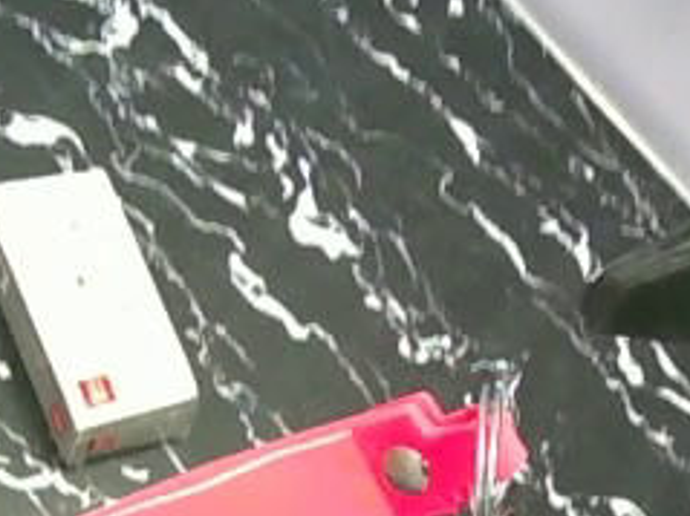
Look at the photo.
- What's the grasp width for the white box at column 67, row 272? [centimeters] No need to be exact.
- Probably around 6 centimeters.
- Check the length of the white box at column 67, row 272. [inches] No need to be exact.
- Probably 5 inches.
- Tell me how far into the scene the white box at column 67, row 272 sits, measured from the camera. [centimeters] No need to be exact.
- The depth is 46 centimeters.
